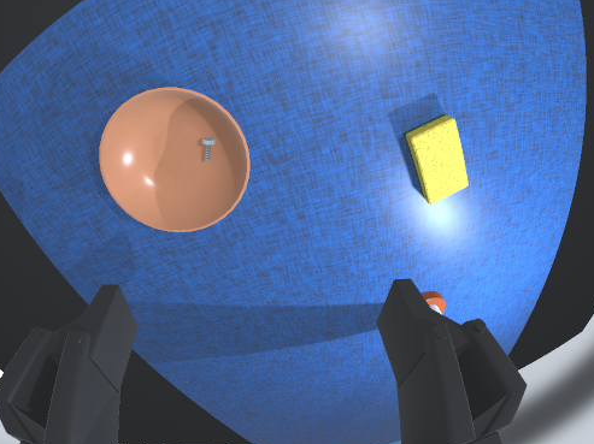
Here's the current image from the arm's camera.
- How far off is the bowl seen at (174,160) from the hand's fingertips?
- 29.2 centimeters
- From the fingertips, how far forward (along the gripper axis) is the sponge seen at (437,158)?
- 24.7 centimeters
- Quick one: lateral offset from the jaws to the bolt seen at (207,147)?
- 5.1 centimeters to the left
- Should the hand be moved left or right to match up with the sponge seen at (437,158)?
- right
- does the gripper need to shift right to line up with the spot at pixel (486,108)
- yes
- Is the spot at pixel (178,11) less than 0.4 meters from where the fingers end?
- yes
